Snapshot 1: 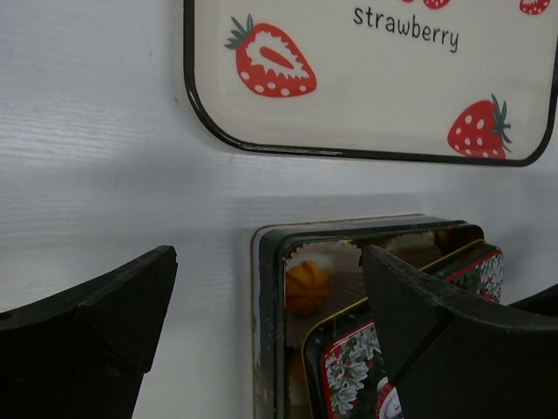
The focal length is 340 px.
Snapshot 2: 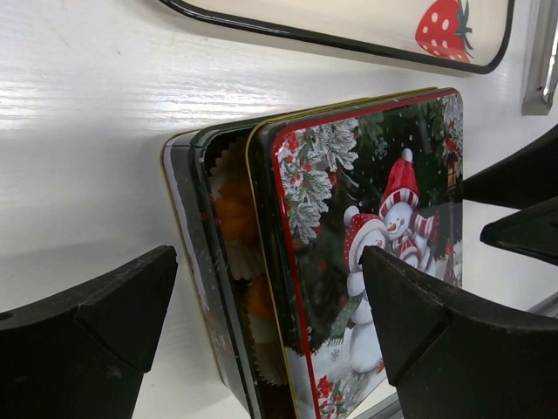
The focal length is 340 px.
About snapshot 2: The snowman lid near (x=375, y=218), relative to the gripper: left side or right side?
right

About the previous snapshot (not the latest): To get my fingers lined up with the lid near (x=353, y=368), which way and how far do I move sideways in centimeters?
4.7 centimeters to the right

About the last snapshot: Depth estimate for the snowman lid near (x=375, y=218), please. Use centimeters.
17.9 centimeters

